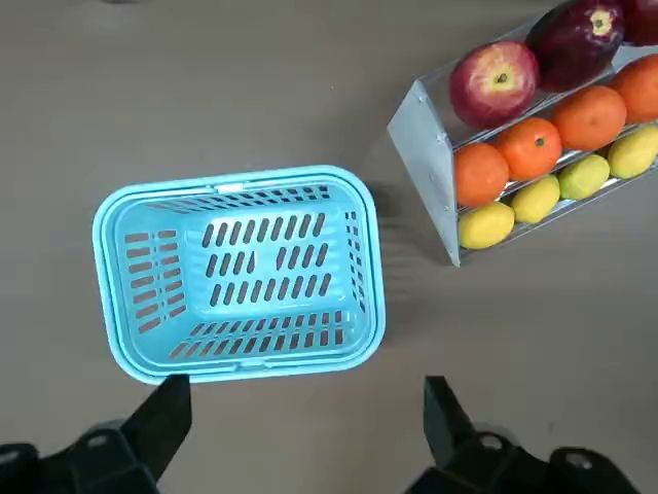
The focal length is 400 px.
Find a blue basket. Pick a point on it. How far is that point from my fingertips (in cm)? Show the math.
Where the fingertips would meet: pixel (309, 382), depth ≈ 15.6 cm
Blue basket: pixel (245, 275), depth ≈ 63.0 cm
Forward = object depth - fingertip depth = 63.0 - 15.6 = 47.4 cm
Right of the fingertips ≈ -12.7 cm
Down from the fingertips ≈ -1.5 cm
Distance = sqrt(forward^2 + right^2 + down^2) = sqrt(47.4^2 + (-12.7)^2 + (-1.5)^2) = 49.1 cm
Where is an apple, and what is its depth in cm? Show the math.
Pixel: (495, 79)
Edge pixels: (482, 46), (507, 120)
Size in the image = sqrt((507 - 482)^2 + (120 - 46)^2) = 78 px
Real size ≈ 6.9 cm
Distance = focal length * real size / size in the image = 400 * 6.9 / 78 = 35.4 cm
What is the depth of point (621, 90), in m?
0.455
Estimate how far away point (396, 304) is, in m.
0.630
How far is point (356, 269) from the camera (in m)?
0.542
